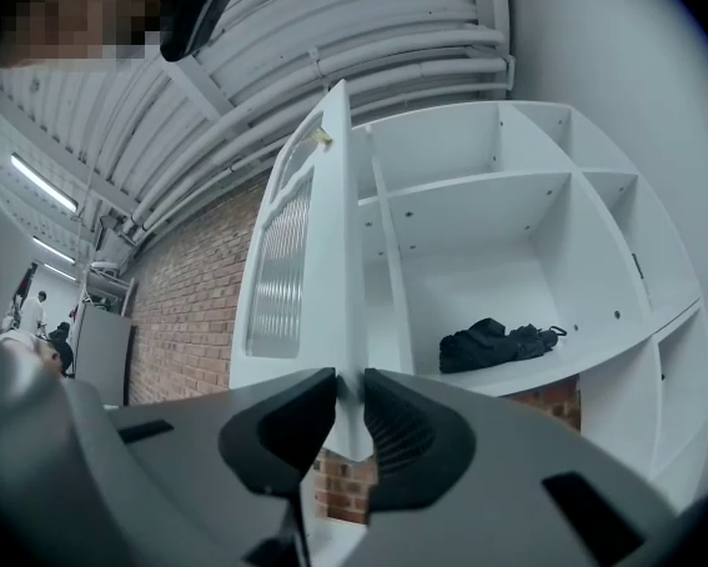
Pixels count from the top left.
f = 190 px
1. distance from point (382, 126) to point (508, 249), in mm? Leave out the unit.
489
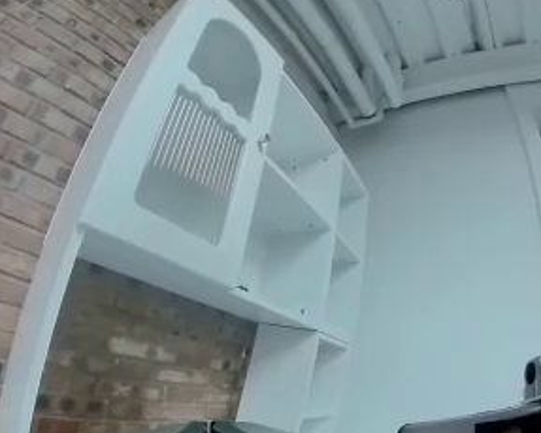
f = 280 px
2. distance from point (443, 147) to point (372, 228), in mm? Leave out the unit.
624
